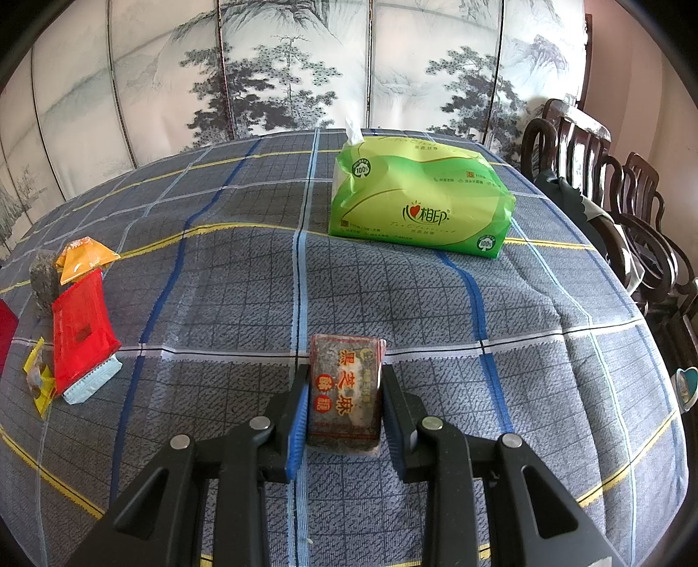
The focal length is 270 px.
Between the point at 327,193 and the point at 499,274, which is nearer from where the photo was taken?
the point at 499,274

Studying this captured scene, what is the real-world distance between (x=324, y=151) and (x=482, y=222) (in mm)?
271

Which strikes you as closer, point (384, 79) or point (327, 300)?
point (327, 300)

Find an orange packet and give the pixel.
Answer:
(83, 260)

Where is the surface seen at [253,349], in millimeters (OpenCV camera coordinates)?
(-49, 26, 136)

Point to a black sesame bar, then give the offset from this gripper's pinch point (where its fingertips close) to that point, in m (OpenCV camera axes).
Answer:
(345, 393), offset (-0.001, -0.001, -0.031)

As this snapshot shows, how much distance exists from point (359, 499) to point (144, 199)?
41.3 cm

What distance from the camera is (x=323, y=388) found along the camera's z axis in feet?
0.327

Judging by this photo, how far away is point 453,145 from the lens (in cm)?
39.4

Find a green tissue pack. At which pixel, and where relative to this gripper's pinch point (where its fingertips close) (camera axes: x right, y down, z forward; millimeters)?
(419, 201), offset (48, -101, 31)

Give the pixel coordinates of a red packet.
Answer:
(81,336)

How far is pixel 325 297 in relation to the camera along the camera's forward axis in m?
0.154

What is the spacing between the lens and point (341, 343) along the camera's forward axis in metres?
0.108

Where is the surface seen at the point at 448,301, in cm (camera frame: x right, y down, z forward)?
(6.0, 0.0, 14.6)

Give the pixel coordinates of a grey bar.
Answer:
(44, 279)

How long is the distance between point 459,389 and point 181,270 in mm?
203

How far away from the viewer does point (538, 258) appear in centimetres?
19.0

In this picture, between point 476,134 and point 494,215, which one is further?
point 476,134

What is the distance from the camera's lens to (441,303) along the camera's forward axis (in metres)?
0.146

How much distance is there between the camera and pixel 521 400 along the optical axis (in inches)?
4.48

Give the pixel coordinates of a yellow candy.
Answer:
[37, 380]

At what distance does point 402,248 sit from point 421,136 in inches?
14.34

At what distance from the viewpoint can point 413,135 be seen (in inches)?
16.49
